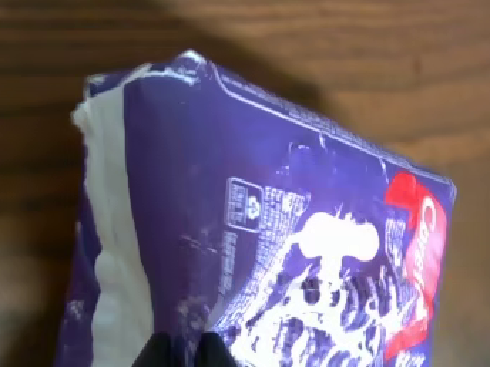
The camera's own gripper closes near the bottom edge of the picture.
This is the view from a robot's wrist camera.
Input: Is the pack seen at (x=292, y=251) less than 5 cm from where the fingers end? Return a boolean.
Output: true
